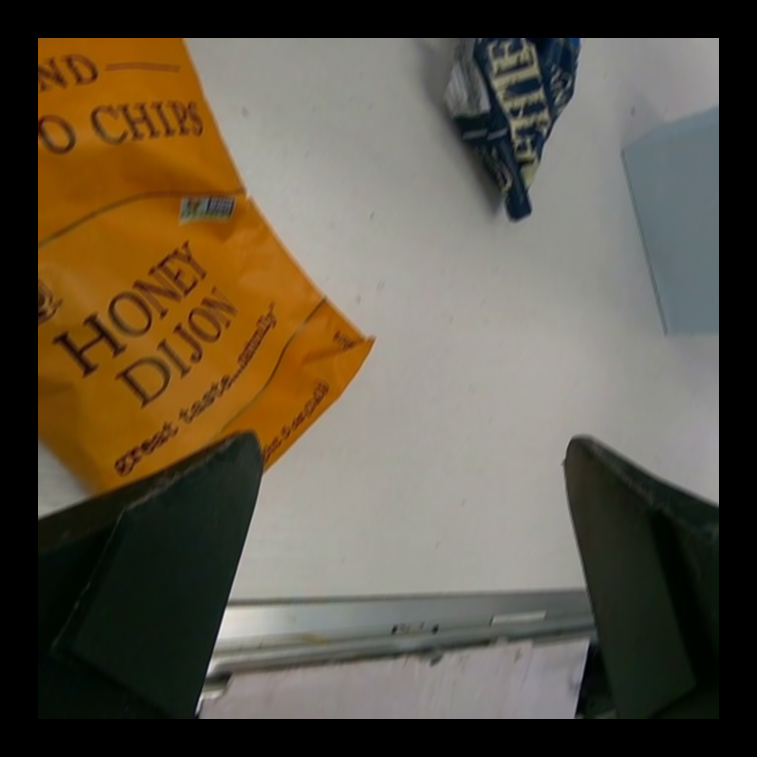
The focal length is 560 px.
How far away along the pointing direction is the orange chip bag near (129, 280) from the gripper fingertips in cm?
9.1 centimeters.
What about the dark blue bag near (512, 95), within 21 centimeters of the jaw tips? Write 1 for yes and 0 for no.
0
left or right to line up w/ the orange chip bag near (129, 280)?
Left.
